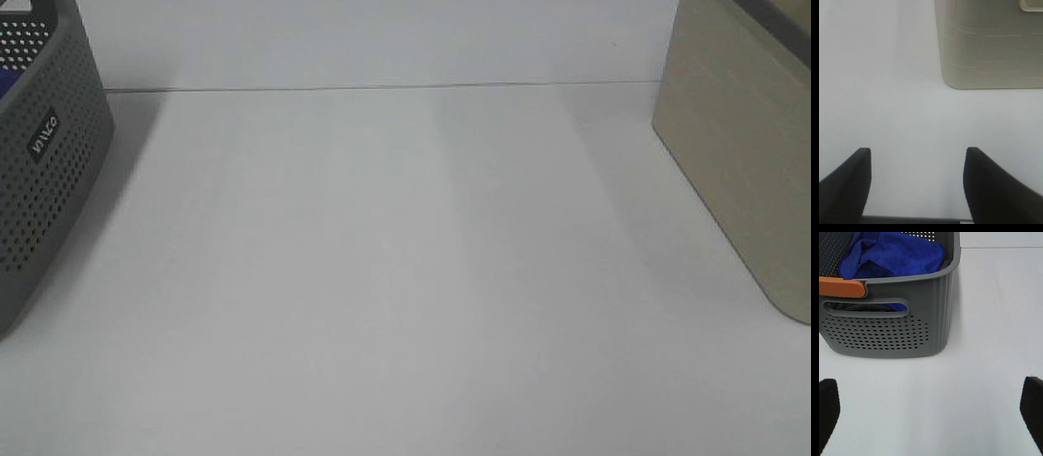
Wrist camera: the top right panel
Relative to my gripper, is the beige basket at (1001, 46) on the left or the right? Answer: Right for the beige basket at (1001, 46).
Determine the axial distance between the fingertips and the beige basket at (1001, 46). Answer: Roughly 216 mm ahead of the tips.
